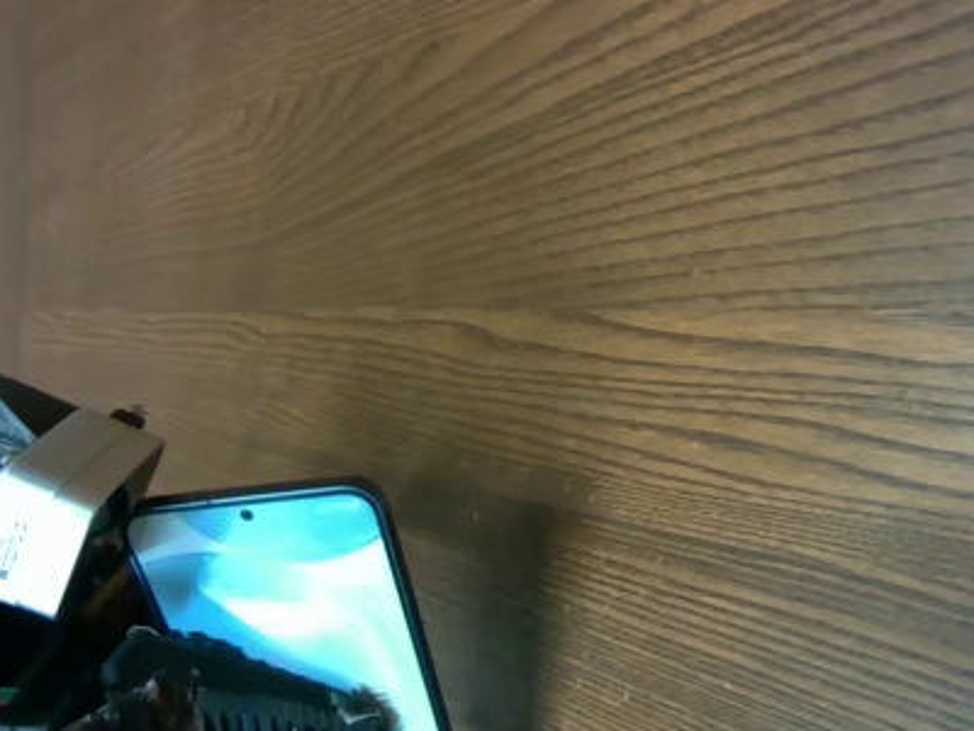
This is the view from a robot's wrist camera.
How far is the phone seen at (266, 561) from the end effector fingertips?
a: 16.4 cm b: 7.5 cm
a
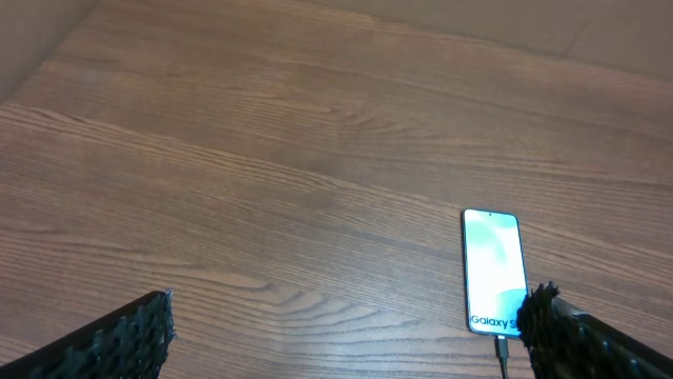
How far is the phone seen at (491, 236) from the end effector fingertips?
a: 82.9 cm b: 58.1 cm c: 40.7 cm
c
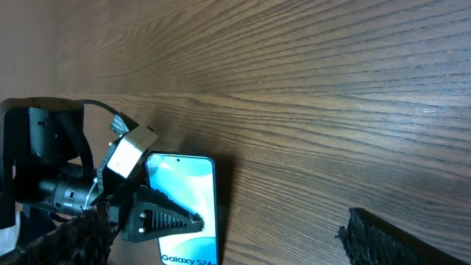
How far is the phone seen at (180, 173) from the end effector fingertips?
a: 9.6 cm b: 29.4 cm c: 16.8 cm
c
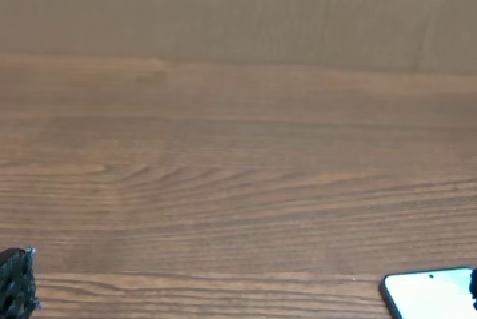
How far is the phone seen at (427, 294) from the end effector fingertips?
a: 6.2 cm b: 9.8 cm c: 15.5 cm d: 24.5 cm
d
